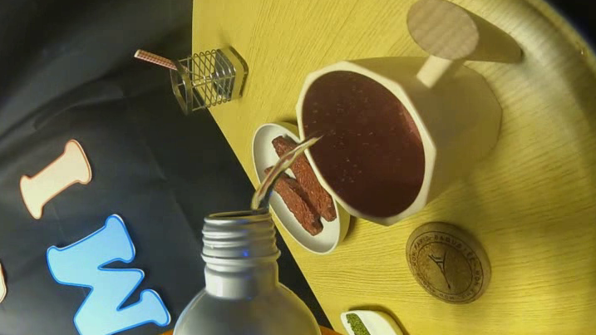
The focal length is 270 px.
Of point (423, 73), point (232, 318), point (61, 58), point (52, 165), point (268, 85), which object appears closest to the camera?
point (232, 318)

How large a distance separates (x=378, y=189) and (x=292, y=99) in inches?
9.76

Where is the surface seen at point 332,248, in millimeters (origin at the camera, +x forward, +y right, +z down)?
(334, 46, 117)

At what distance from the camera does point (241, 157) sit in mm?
608

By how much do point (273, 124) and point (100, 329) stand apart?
0.67 meters

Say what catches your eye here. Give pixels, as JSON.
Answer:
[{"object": "cup", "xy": [384, 139]}]

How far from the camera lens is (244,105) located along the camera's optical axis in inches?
20.46

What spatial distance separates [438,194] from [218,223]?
9.4 cm

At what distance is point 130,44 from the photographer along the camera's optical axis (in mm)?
614

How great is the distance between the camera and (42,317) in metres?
0.37

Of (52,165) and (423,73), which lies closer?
(423,73)

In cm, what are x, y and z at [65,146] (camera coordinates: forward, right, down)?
(60.2, -68.1, -11.8)

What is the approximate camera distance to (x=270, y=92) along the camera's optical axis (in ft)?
1.31

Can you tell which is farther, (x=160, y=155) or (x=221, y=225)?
(x=160, y=155)

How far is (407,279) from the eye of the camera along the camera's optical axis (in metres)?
0.27

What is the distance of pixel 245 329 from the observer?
0.07 metres

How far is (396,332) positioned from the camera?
0.930 feet

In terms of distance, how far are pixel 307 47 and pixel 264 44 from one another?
0.09 m
